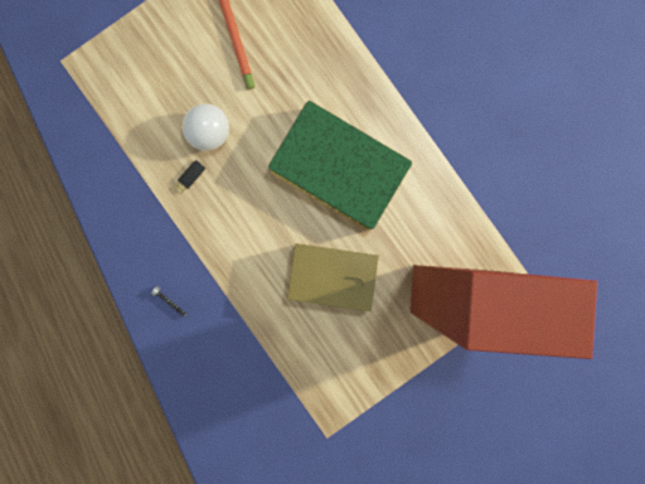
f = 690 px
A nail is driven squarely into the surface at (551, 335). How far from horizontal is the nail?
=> 90 degrees
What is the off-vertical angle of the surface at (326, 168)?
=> 90 degrees
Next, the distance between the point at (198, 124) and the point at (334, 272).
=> 16.8 centimeters
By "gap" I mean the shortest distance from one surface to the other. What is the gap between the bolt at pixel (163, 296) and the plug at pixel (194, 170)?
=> 8.4 centimeters
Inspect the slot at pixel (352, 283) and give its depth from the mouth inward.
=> 0.4 centimeters
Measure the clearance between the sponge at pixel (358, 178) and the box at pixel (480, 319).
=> 4.8 centimeters
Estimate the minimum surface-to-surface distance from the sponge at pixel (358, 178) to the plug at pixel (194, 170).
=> 5.8 centimeters
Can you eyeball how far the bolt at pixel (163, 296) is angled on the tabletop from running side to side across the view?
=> 39 degrees
